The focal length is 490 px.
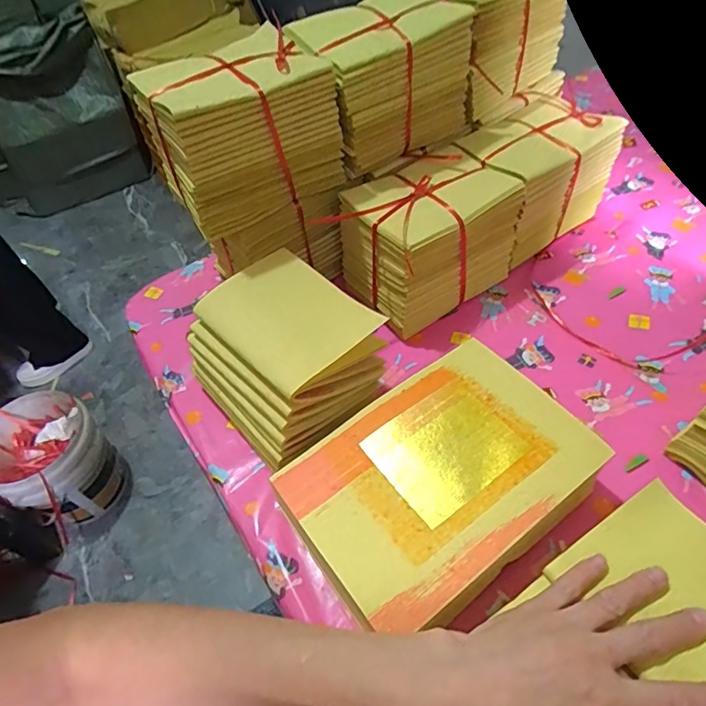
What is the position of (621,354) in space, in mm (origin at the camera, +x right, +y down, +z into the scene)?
(284, 2, 520)

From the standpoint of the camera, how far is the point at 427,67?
19.61 inches

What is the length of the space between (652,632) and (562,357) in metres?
0.287

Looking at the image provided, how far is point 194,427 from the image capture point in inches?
20.36

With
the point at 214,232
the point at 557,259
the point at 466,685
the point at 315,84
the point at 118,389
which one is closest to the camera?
the point at 466,685

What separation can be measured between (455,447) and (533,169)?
1.041ft

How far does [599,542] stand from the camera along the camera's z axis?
349 mm

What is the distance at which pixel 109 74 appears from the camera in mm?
1719

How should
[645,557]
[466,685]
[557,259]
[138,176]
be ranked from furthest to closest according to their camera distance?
[138,176], [557,259], [645,557], [466,685]

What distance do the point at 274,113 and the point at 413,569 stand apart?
0.394 metres

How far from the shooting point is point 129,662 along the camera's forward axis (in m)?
0.273

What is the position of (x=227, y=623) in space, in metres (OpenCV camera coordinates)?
(-0.075, 0.161, 0.292)

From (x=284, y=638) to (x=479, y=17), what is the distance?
581 mm

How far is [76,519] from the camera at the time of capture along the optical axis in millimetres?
1206

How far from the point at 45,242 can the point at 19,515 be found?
1369 mm

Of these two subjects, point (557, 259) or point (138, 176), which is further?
point (138, 176)

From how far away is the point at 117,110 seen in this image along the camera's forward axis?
1.917 meters

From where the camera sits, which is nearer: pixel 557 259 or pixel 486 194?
pixel 486 194

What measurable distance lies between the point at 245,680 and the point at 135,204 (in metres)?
2.234

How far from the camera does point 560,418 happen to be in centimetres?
41.1

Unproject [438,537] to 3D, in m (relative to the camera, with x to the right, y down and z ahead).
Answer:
(0.061, 0.133, 0.355)

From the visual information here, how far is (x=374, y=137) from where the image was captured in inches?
20.34

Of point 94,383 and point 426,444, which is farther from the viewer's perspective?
point 94,383
